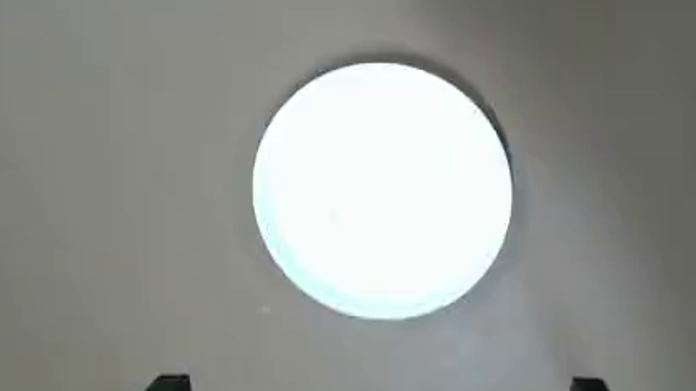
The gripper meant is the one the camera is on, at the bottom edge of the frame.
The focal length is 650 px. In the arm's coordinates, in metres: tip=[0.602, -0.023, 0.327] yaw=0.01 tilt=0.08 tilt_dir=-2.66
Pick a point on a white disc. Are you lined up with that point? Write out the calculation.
White disc: pixel (385, 177)
Spot straight below the gripper: (446, 178)
Gap right in the picture ≈ -0.045 m
Gap up in the picture ≈ 0.000 m
Picture right, in the arm's axes = (cos(yaw), sin(yaw)) = (cos(0.01), sin(0.01)) = (1.000, 0.010)
Picture up, in the arm's axes = (-sin(yaw), cos(yaw)) = (-0.010, 1.000)
Move = gap right × picture right + gap up × picture up = -0.045 × (1.000, 0.010) + 0.000 × (-0.010, 1.000) = (-0.045, 0.000) m
Target = tip + move = (0.602, -0.023) + (-0.045, 0.000) = (0.557, -0.023) m
Distance to move = √((-0.045)² + 0.000²) = 0.045 m
Lined up (within 0.02 m)? 0.045 ≥ 0.02, so no
